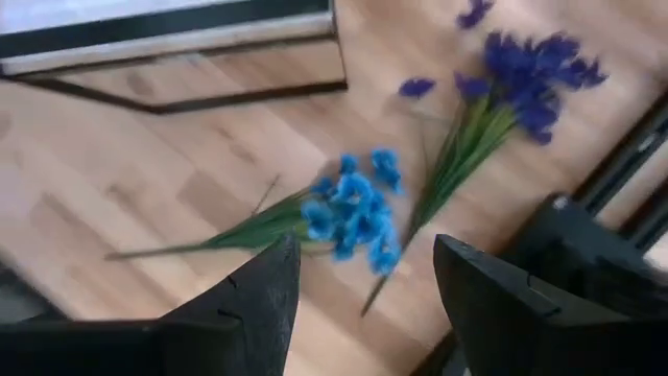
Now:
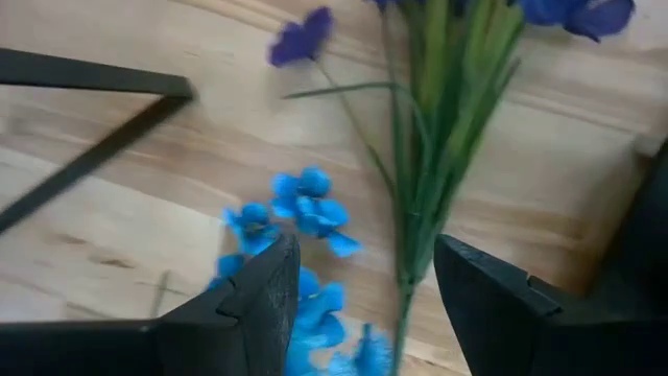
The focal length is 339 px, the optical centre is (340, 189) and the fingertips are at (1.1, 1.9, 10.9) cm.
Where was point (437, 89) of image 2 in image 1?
[469, 138]
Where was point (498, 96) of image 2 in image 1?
[491, 151]
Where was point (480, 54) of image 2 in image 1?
[491, 131]
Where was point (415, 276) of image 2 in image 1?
[423, 221]
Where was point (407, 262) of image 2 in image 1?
[423, 212]
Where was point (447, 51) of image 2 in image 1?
[478, 125]
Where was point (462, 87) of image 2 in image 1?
[479, 141]
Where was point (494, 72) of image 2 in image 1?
[493, 140]
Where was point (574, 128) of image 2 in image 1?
[515, 180]
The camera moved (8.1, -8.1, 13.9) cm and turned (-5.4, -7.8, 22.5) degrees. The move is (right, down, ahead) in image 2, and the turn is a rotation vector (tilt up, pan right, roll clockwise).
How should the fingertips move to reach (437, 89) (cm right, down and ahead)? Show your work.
Same point in image 1: (469, 138)
Lens distortion: small
Without the rotation = (469, 138) rotated by (5.4, 7.8, -22.5) degrees = (489, 42)
Disparity in x = 489 - 437 = 52 px
Pixels from centre = 489 - 340 = 149 px
Depth = (focal length * move right - pixels from centre * move ahead) / disparity = (339 * 8.1 - 149 * 13.9) / 52 = (2745.9 - 2071.1) / 52 = 674.8 / 52 = 13.0 cm
Right of the camera = (x - centre x) * depth / focal length = (437 - 340) * 13.0 / 339 = 3.7 cm
Down from the camera = (y - centre y) * depth / focal length = (89 - 189) * 13.0 / 339 = -3.8 cm
Offset = (right, down, depth) - fingertips = (3.7, -3.8, 13.0) - (1.1, 1.9, 10.9) = (2.6, -5.7, 2.1) cm
Between the fingers? no
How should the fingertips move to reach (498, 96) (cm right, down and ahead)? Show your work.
Same point in image 1: (491, 151)
Lens distortion: small
Without the rotation = (491, 151) rotated by (5.4, 7.8, -22.5) degrees = (518, 45)
Disparity in y = 45 - 96 = -51 px
Pixels from centre = 45 - 189 = -144 px
Depth = (focal length * move down - pixels from centre * move ahead) / disparity = (339 * (-8.1) - (-144) * 13.9) / (-51) = (-2745.9 - (-2001.6)) / (-51) = -744.3 / (-51) = 14.6 cm
Right of the camera = (x - centre x) * depth / focal length = (498 - 340) * 14.6 / 339 = 6.8 cm
Down from the camera = (y - centre y) * depth / focal length = (96 - 189) * 14.6 / 339 = -4.0 cm
Offset = (right, down, depth) - fingertips = (6.8, -4.0, 14.6) - (1.1, 1.9, 10.9) = (5.7, -5.9, 3.7) cm
Between the fingers? no
